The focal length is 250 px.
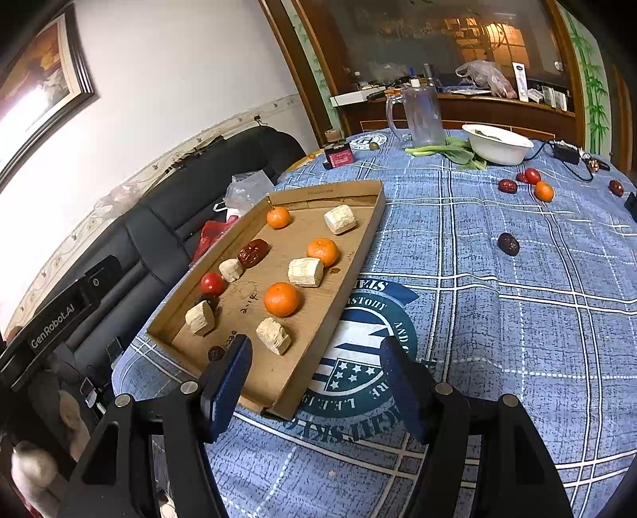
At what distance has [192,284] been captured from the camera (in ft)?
0.959

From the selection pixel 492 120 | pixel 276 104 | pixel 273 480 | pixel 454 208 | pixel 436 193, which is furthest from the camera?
pixel 276 104

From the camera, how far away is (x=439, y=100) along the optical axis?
27.69 inches

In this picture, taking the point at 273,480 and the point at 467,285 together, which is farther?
the point at 467,285

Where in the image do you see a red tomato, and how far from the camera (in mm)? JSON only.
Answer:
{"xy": [211, 283], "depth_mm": 280}

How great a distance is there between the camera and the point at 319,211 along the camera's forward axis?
1.201ft

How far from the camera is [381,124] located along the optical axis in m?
1.018

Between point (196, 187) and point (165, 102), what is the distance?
595 mm

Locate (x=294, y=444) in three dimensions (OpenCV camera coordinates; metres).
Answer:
(-0.014, 0.117, 0.140)

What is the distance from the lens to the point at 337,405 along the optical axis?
0.156m

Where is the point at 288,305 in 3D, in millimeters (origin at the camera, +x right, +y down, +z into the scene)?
(-24, 28, 218)

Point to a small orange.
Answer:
(544, 191)

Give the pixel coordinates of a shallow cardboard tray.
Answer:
(359,243)

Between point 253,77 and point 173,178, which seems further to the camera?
point 253,77

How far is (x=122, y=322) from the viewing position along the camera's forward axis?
0.801 m

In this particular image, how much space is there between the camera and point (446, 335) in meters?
0.165

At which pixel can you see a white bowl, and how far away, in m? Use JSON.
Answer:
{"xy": [497, 142], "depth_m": 0.278}

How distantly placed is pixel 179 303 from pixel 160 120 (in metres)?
1.273

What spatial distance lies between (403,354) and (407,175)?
37.3cm

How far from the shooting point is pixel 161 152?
99.8 cm

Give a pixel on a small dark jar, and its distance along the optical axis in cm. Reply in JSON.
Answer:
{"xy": [338, 155], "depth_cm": 46.5}

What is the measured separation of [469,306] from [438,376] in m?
0.068

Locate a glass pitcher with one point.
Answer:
(423, 116)
